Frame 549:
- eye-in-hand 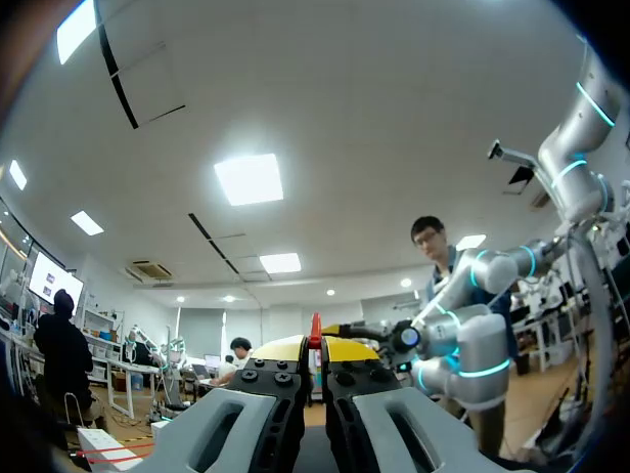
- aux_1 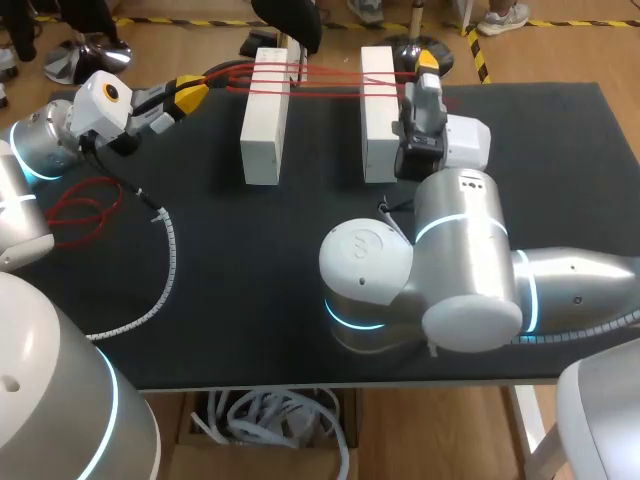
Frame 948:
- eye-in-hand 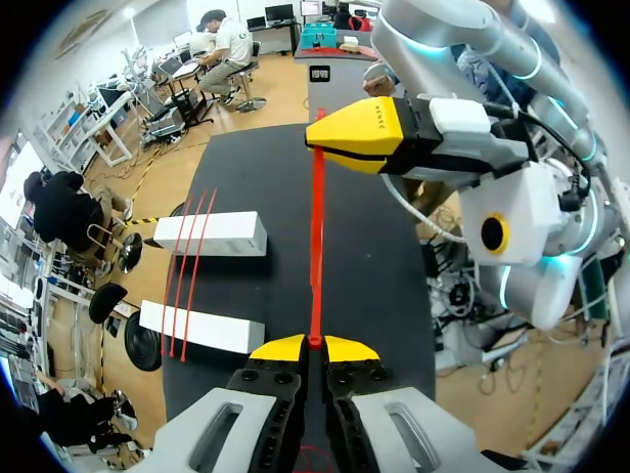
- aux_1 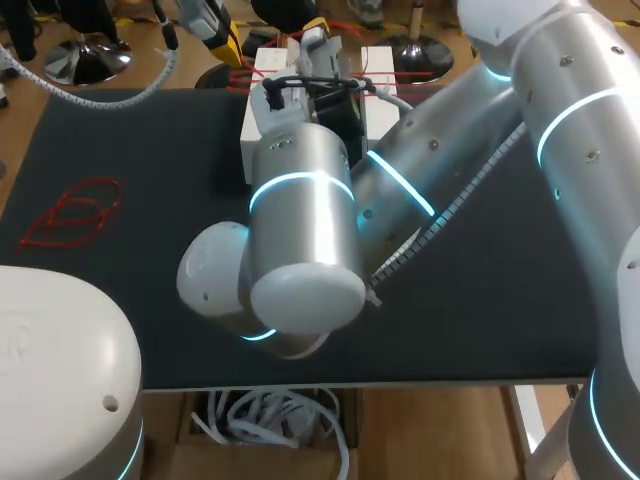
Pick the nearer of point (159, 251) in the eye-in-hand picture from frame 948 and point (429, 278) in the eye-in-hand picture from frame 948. point (429, 278) in the eye-in-hand picture from frame 948
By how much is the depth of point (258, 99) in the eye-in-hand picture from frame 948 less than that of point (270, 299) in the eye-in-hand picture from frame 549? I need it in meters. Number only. 2.58
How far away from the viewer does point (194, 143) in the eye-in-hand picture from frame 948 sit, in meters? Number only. 1.94
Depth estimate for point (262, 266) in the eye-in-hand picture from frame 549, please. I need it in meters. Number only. 3.59
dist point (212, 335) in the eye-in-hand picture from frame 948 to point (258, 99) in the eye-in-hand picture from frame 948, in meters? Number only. 2.65
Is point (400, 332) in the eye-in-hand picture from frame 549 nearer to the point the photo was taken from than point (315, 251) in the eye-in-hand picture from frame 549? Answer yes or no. Yes.
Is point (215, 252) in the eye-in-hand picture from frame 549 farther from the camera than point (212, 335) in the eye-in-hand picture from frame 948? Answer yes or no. Yes.
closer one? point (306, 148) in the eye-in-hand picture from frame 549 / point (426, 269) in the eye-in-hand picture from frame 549 point (306, 148) in the eye-in-hand picture from frame 549
